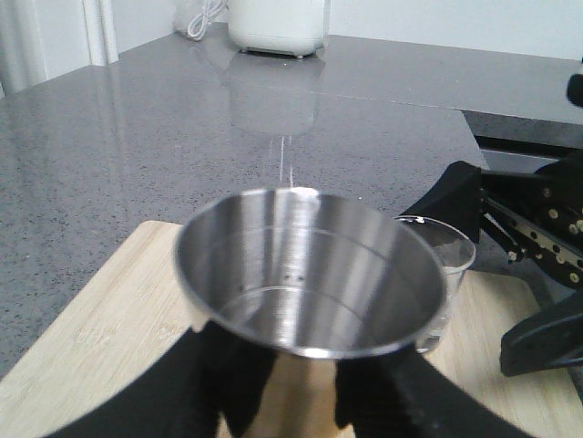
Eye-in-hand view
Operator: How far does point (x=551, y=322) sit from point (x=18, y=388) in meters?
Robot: 0.238 m.
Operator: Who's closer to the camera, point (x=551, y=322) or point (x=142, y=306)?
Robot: Point (x=551, y=322).
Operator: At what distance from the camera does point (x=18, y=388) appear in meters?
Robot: 0.206 m.
